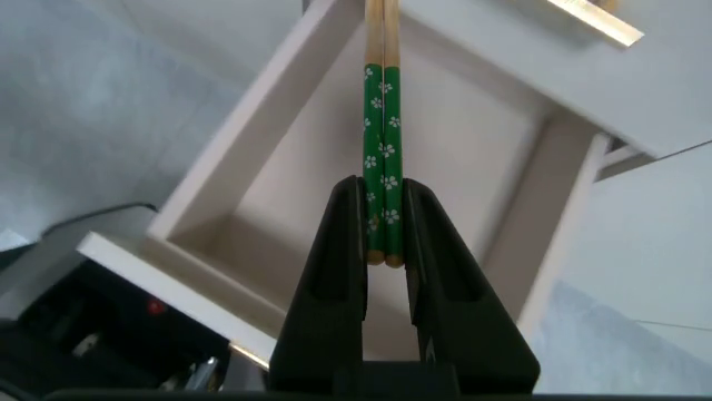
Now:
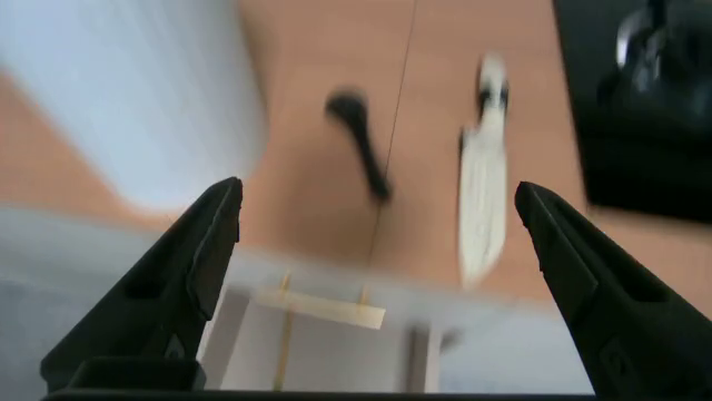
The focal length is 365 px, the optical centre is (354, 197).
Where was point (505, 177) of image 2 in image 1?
out of view
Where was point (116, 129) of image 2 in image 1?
out of view
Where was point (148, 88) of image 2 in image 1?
out of view
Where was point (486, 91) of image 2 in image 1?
out of view
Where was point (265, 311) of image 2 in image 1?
[350, 67]
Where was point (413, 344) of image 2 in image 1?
[523, 164]
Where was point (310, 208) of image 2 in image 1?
out of view
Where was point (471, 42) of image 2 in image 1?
out of view
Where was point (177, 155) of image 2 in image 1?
out of view
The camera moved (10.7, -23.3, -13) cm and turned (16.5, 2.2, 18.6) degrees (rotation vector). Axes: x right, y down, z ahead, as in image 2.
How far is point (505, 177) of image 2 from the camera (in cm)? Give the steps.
Same point in image 1: out of view, so can't triangulate
Depth by eye: about 37.0 cm
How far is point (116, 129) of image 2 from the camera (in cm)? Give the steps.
Same point in image 1: out of view, so can't triangulate
Depth by eye: about 23.1 cm
